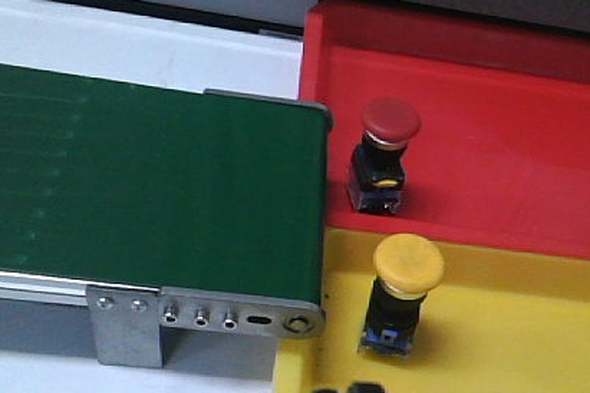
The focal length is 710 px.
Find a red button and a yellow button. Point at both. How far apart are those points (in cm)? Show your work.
Red button: at (389, 116), depth ≈ 43.5 cm
Yellow button: at (409, 263), depth ≈ 36.2 cm
Gap across the image ≈ 8.9 cm
Depth gap = 43.5 - 36.2 = 7.3 cm
Straight-line distance = √(gap across the image² + depth gap²) = √(8.9² + 7.3²) = 11.5 cm
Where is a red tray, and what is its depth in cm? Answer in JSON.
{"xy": [559, 145], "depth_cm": 56.6}
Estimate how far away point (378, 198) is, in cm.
46.5
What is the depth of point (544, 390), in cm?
41.5
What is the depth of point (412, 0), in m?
0.561
